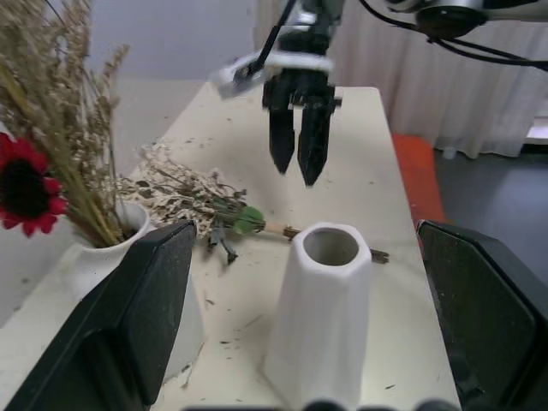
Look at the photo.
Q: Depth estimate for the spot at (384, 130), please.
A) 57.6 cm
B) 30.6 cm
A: A
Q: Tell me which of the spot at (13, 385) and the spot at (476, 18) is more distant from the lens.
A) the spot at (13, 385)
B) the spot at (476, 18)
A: B
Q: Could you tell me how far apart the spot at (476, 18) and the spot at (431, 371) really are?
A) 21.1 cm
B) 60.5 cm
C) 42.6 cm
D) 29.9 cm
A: D
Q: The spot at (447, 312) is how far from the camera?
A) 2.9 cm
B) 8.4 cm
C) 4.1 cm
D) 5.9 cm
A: B
